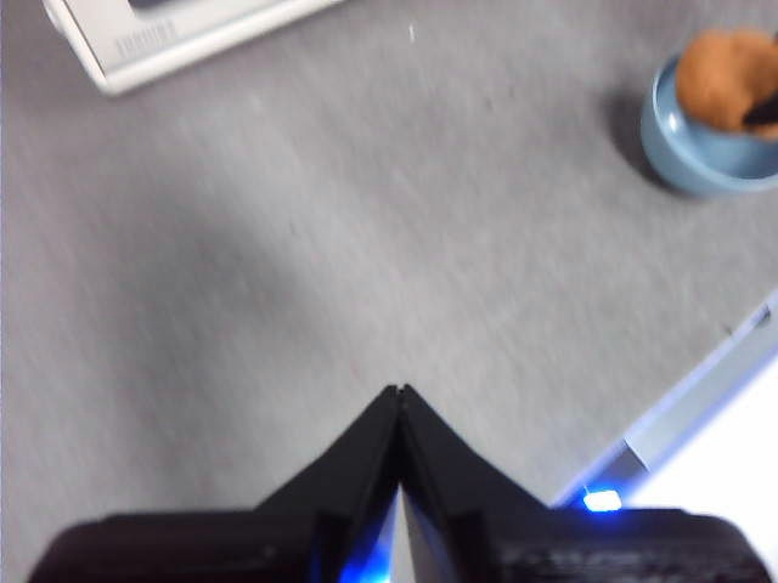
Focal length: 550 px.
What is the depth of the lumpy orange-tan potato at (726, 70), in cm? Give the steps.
Real size ≈ 7.1 cm
Edge pixels: (726, 32), (726, 130)
Apparent size = 130 - 32 = 98 px
Distance from the camera = focal length · real size / apparent size = 550 · 7.1 / 98 = 39.8 cm
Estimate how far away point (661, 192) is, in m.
0.446
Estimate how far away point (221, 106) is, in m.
0.423
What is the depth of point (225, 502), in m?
0.338
